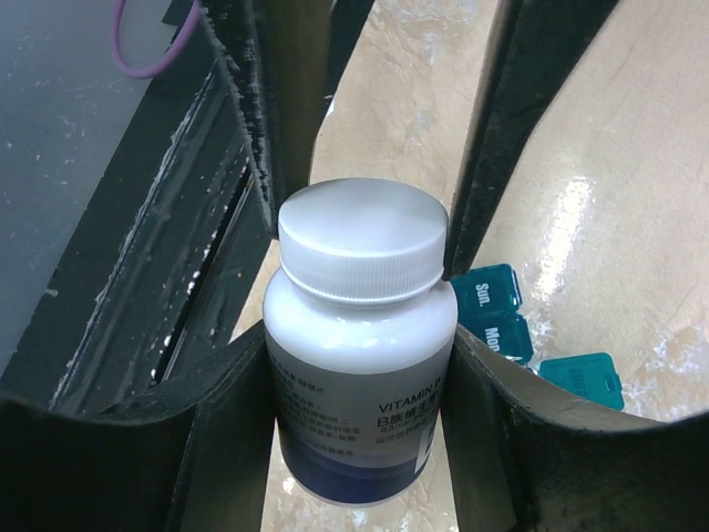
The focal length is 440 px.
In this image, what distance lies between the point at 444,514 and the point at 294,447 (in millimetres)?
173

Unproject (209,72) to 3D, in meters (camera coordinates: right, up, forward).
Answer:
(-0.120, 0.157, 0.340)

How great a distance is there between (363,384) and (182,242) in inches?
10.16

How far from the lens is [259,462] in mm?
112

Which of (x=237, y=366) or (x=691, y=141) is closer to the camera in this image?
(x=237, y=366)

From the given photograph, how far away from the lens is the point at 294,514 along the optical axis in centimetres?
26.5

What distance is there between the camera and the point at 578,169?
280 mm

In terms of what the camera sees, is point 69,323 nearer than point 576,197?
No

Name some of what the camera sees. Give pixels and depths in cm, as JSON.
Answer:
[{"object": "teal pill organiser", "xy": [493, 321], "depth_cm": 24.6}, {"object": "vitamin bottle", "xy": [360, 366], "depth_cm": 9.7}]

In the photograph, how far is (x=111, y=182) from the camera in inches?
13.13

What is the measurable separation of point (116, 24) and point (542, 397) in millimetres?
445

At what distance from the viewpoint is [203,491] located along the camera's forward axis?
0.072 m

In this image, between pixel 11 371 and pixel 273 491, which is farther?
pixel 11 371

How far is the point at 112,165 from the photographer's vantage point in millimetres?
337

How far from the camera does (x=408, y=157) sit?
303 mm

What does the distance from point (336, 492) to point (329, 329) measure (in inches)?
2.13

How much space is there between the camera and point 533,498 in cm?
6.8

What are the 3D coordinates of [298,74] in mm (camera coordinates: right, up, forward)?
(-14, 44, 96)
